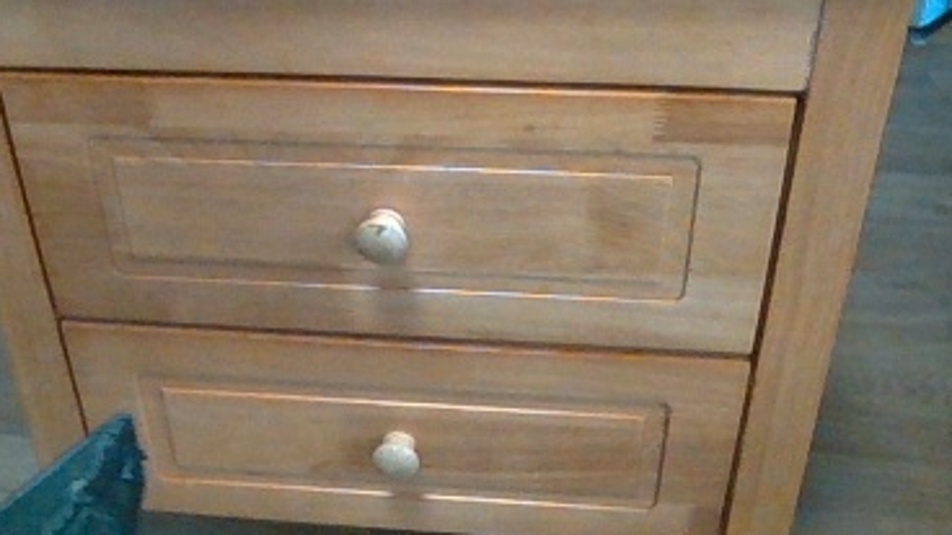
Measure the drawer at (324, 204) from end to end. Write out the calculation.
True span ≈ 36.9 cm
Edges: (24, 191), (773, 225)
Apparent span = √((773 − 24)² + (225 − 191)²) = 750 px
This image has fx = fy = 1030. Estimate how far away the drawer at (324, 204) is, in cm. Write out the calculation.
Depth = focal length × true span / apparent span = 1030 × 36.9 / 750 = 50.7 cm
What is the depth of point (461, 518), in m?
0.617
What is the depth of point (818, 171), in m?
0.467
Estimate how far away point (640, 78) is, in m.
0.452
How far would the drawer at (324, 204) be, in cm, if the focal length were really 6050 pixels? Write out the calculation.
Depth = focal length × true span / apparent span = 6050 × 36.9 / 750 = 297.7 cm
